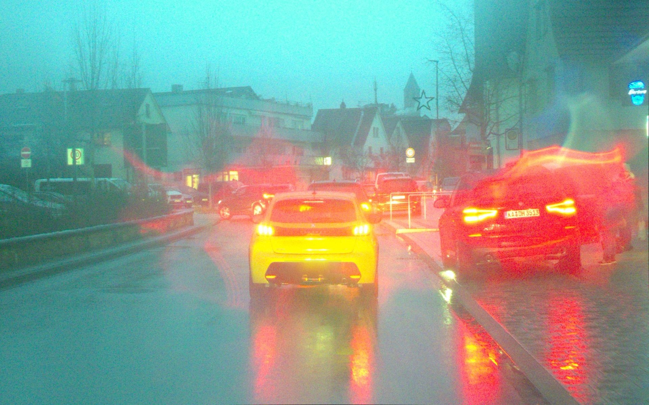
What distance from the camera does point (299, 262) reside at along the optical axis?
1451 cm

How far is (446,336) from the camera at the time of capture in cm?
1144

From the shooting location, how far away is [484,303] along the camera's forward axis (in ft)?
48.3

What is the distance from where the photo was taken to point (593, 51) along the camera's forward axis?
113 ft

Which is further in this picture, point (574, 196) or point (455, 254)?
point (455, 254)

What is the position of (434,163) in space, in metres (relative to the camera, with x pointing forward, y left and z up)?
(77.32, -7.46, 2.30)

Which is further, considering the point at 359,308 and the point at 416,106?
the point at 416,106

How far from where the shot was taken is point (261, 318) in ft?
47.2

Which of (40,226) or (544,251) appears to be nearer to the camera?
(544,251)

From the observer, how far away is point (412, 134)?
77329 millimetres

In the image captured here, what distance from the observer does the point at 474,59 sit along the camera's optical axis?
22816 millimetres

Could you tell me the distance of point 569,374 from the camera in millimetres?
9204

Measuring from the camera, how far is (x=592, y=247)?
17.0 meters

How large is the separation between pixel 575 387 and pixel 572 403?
25.9 inches

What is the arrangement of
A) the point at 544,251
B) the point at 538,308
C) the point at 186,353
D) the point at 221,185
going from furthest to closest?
the point at 221,185 → the point at 544,251 → the point at 538,308 → the point at 186,353

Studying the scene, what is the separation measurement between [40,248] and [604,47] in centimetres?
2008

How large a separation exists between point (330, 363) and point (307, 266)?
1.23 metres

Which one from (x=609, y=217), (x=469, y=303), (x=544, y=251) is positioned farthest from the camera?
(x=609, y=217)

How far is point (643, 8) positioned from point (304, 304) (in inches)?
970

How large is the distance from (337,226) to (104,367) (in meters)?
5.44

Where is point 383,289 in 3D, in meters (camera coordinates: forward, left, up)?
(14.63, -0.77, -1.15)

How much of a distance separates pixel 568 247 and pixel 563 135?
2086 cm

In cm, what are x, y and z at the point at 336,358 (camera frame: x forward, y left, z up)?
(1451, -18, -200)
